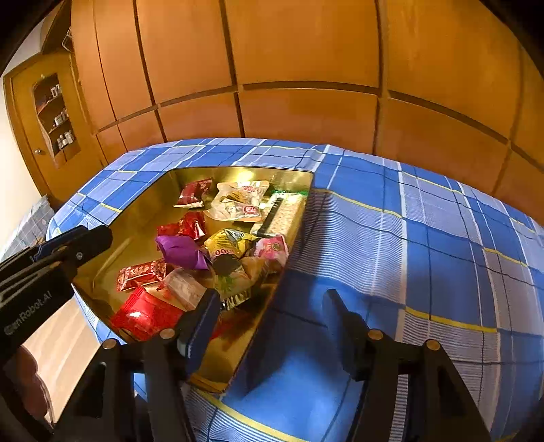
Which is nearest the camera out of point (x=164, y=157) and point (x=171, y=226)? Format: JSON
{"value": "point (x=171, y=226)"}

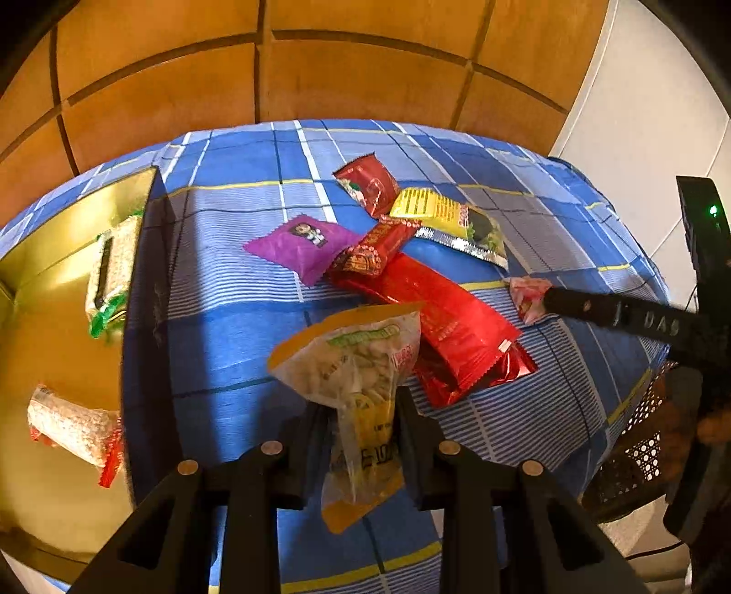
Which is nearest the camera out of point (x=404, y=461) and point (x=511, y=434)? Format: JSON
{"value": "point (x=404, y=461)"}

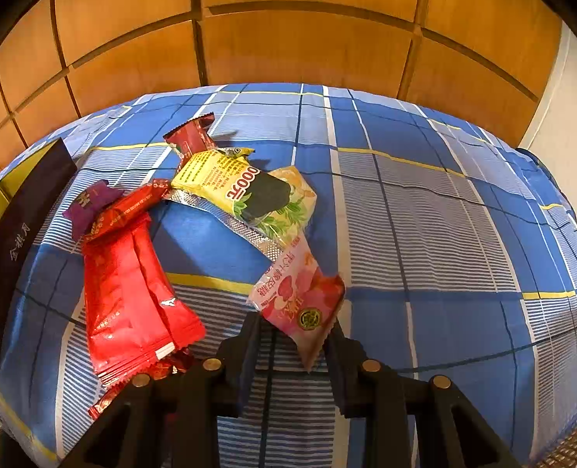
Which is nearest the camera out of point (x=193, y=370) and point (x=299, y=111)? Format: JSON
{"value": "point (x=193, y=370)"}

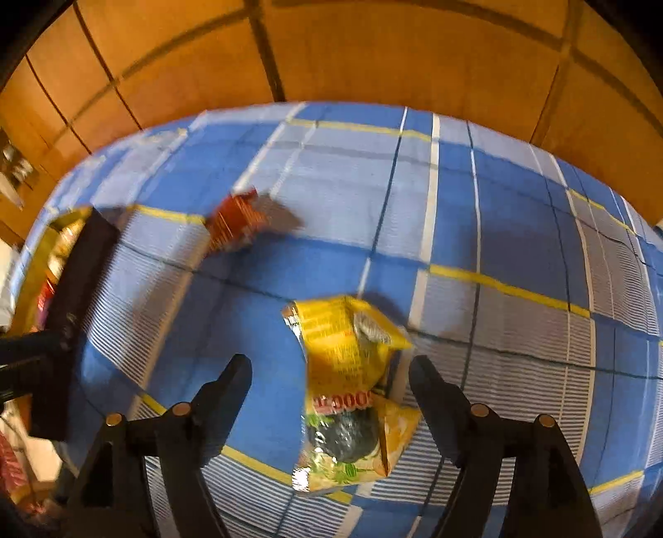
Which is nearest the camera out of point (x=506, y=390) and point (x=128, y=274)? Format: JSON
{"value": "point (x=506, y=390)"}

